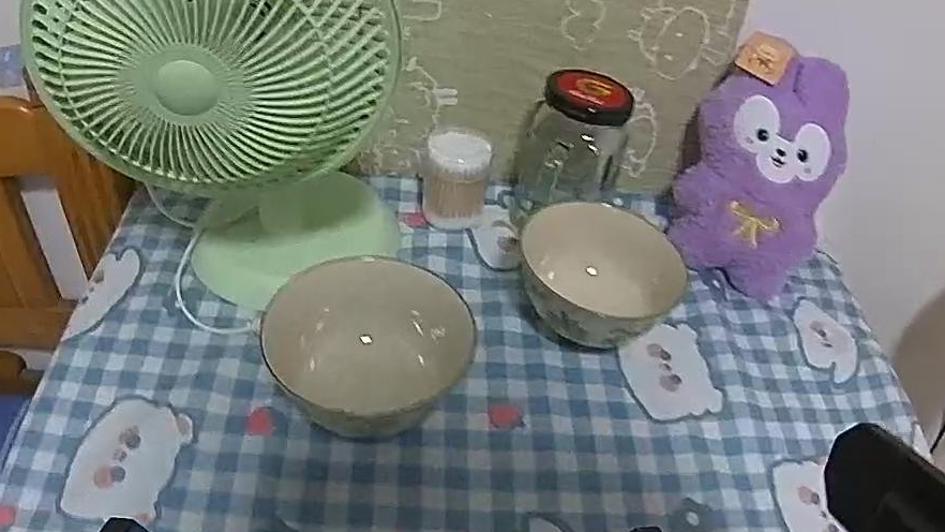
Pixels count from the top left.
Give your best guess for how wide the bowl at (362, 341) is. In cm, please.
about 11.9 cm

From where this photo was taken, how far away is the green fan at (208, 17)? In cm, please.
about 27.8 cm

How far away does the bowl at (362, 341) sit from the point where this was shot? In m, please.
about 0.434 m

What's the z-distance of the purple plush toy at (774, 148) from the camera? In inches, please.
about 17.9 in

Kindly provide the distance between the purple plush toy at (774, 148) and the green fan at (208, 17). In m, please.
about 0.442 m

